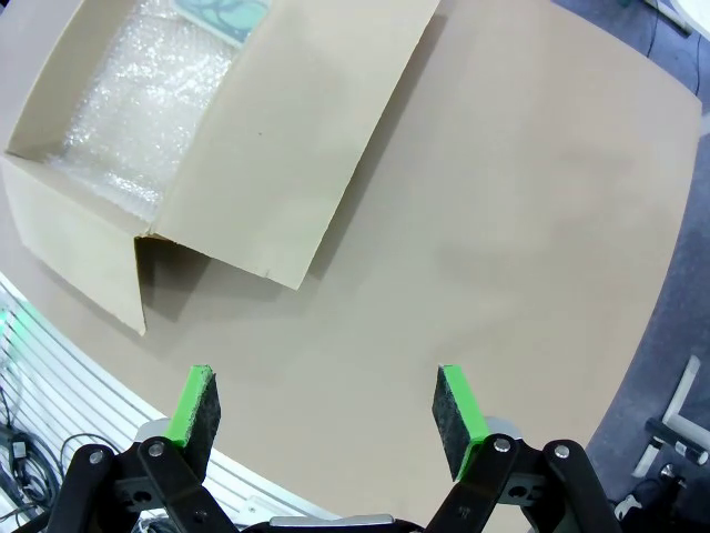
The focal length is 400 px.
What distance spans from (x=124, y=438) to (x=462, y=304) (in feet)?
1.87

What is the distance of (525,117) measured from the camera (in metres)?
0.34

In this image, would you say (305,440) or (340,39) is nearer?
(340,39)

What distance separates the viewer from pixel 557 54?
1.107 ft

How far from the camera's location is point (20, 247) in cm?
41.5

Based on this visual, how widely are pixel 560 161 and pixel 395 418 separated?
0.949ft

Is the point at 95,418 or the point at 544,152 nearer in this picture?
the point at 544,152

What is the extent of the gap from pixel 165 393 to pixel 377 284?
254 mm

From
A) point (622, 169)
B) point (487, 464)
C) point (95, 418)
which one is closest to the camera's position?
point (487, 464)

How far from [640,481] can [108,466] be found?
1.71 metres

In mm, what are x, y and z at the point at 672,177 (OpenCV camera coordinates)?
(338, -103, 322)

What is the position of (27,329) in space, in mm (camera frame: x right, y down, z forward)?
(-625, 105, 571)

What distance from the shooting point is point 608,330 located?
1.087 ft

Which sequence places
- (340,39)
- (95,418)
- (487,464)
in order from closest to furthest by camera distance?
(487,464) → (340,39) → (95,418)

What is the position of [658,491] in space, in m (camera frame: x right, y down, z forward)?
(1.170, 0.841, 1.055)

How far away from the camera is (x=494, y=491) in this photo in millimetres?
80

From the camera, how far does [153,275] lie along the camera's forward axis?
0.38m

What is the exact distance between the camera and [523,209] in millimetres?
342

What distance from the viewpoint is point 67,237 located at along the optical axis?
312 millimetres

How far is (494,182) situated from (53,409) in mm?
800

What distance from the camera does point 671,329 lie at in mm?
1108

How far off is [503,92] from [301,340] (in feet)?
1.01

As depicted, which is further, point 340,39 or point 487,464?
point 340,39
